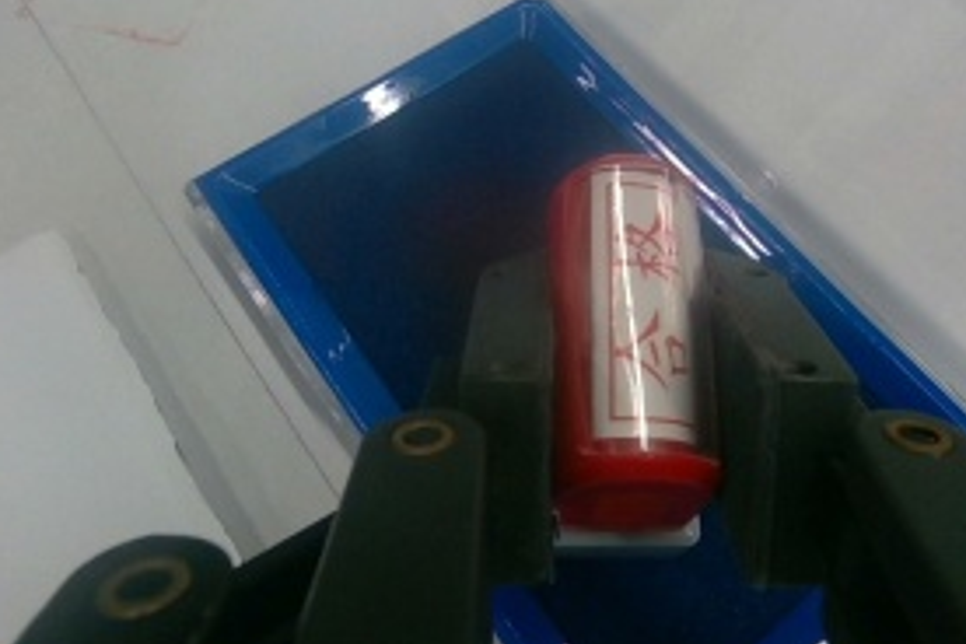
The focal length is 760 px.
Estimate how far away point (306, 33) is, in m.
0.18
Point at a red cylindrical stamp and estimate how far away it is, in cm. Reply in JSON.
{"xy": [635, 467], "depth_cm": 8.1}
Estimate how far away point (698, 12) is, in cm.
18.9
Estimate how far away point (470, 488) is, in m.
0.06
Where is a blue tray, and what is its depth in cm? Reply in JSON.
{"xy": [383, 197], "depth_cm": 14.6}
